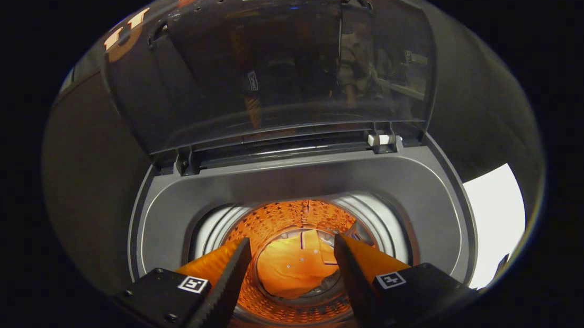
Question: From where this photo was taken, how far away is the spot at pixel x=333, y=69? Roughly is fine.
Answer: about 14 cm

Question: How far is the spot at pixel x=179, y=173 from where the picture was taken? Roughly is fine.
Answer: about 17 cm

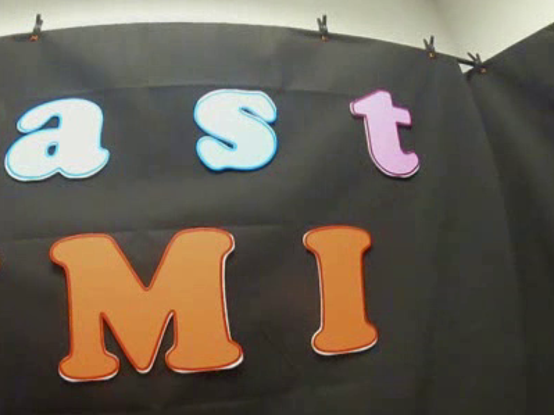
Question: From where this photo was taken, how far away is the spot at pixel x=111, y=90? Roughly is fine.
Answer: about 102 cm

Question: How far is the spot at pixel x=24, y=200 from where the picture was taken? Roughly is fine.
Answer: about 85 cm

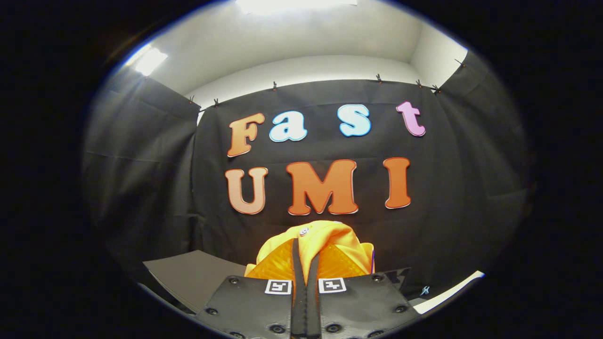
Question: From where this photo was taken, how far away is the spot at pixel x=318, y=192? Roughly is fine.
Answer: about 78 cm

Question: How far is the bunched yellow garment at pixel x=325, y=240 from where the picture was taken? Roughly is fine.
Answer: about 12 cm

